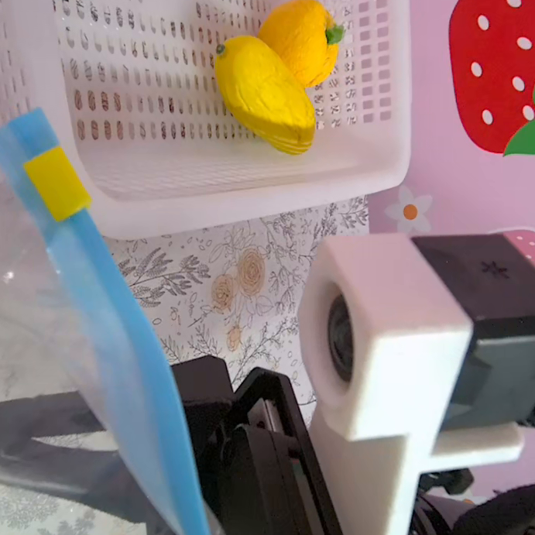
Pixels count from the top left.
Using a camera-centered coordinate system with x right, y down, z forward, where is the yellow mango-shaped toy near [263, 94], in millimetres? (21, -121, 370)
